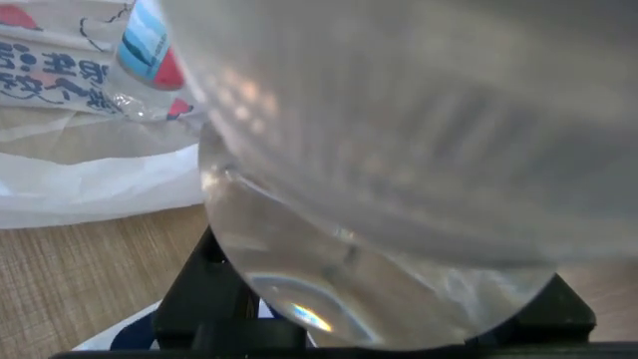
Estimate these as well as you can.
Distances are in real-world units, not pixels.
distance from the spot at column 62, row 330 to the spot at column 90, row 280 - 1.2 inches
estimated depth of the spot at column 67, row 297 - 7.6 inches
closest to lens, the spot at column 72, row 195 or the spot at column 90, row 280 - the spot at column 72, row 195
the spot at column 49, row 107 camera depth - 9.8 inches
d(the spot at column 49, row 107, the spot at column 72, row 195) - 5.1 inches
